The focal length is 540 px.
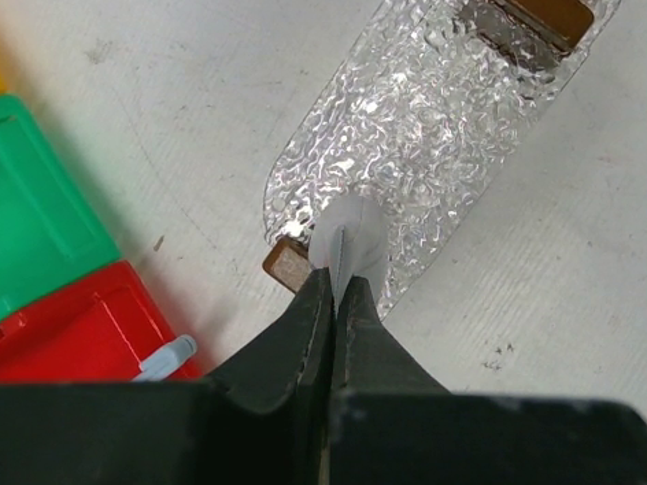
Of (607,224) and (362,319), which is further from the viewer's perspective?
(607,224)

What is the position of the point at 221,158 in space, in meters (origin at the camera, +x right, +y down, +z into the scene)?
(-0.065, -0.054, 0.350)

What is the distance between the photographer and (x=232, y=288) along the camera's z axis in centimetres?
36.0

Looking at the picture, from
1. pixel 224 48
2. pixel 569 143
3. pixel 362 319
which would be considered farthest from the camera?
pixel 224 48

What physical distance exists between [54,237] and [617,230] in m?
0.337

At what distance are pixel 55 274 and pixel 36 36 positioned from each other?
6.48 inches

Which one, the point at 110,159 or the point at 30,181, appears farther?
the point at 110,159

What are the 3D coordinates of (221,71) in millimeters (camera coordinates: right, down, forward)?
(-65, -109, 343)

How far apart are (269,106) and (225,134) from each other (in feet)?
0.111

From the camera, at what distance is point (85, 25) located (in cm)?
35.2

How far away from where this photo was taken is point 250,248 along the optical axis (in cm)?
35.5

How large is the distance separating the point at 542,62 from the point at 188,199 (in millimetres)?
228

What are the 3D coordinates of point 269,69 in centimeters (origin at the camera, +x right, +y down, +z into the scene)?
(-3.4, -10.9, 33.9)

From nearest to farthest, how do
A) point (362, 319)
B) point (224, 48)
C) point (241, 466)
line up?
point (241, 466) → point (362, 319) → point (224, 48)

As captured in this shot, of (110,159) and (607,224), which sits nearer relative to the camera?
(607,224)

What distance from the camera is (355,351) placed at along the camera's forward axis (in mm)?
90

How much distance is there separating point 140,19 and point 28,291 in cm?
18.0

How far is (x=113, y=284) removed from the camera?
0.327 metres

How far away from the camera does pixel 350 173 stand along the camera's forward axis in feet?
1.097

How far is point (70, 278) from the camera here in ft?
1.031

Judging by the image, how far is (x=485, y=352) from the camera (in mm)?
341

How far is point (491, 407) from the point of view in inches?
1.26

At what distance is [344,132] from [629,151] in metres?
0.174
